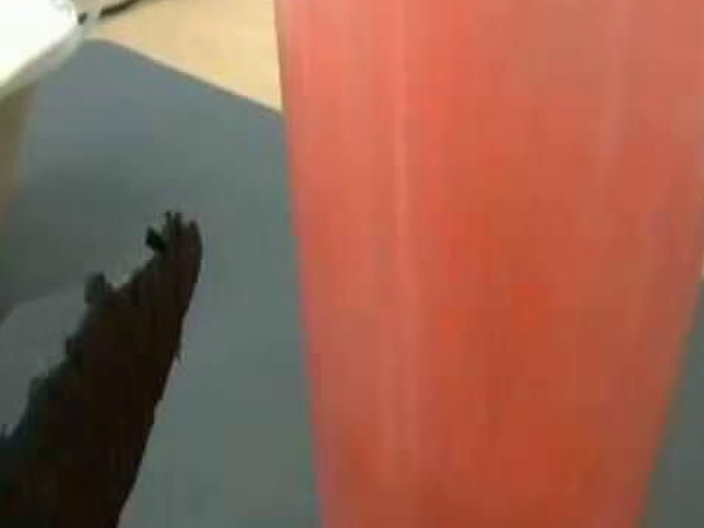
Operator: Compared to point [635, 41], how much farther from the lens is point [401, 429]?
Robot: 2.6 centimetres
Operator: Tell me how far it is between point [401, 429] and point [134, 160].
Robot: 30.1 centimetres
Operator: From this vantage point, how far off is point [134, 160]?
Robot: 37.3 centimetres
